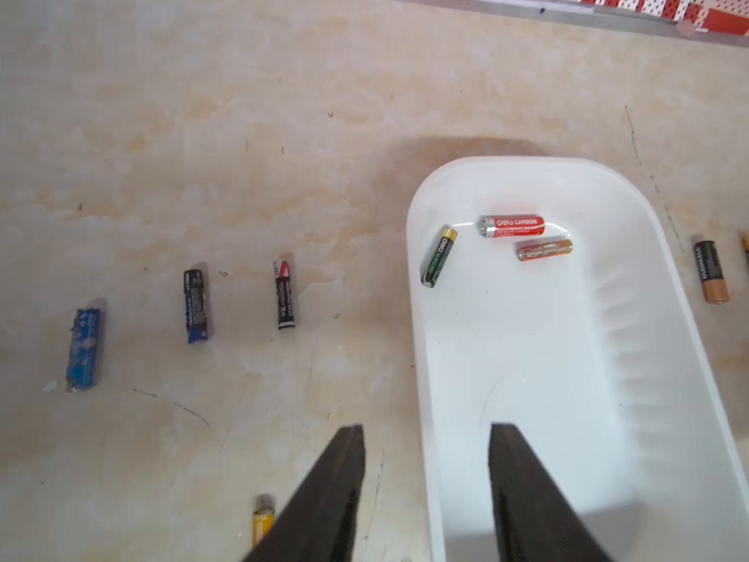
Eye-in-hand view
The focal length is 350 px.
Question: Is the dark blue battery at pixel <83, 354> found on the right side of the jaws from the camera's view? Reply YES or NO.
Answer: NO.

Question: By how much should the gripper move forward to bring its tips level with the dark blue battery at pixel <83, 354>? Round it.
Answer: Approx. 9 cm.

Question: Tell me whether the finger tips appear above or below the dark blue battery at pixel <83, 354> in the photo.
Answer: Below.

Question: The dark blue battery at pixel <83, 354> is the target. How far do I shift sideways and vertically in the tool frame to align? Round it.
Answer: Left 19 cm, down 5 cm.

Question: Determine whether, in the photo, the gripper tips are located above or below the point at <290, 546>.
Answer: Above.

